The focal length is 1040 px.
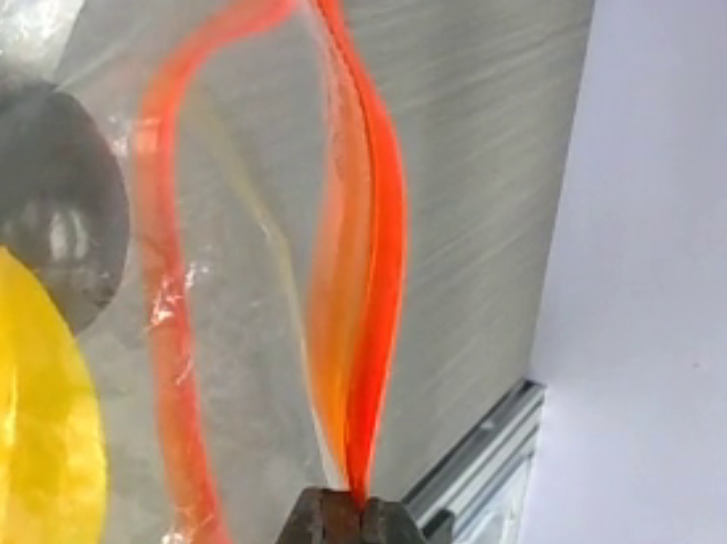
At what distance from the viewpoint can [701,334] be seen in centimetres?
86.5

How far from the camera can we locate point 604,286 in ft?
2.930

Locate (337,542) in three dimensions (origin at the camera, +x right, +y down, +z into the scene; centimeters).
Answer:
(-0.3, 3.1, 11.6)

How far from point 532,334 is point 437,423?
0.622ft

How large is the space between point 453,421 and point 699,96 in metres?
0.312

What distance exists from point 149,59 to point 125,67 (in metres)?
0.011

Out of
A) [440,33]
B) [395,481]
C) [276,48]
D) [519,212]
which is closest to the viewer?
[276,48]

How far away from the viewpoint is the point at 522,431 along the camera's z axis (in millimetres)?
928

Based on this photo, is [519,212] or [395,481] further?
[519,212]

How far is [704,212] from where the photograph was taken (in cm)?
83.1

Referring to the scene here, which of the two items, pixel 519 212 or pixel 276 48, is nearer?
pixel 276 48

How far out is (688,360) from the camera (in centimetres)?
87.8

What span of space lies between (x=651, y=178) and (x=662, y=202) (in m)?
0.021

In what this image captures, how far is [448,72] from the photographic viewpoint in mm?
588

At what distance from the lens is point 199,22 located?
372 mm

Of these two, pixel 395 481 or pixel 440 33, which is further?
pixel 395 481

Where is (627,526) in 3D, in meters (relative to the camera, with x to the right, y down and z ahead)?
(0.249, 0.241, 0.957)

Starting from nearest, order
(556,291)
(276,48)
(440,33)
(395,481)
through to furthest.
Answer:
1. (276,48)
2. (440,33)
3. (395,481)
4. (556,291)

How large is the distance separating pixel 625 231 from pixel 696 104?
0.388ft

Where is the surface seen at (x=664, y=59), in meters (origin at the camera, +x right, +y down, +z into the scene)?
(0.231, -0.161, 0.808)

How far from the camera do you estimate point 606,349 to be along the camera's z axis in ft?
2.992

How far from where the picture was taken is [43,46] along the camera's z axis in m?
0.318

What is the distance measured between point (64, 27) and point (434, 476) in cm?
51.5
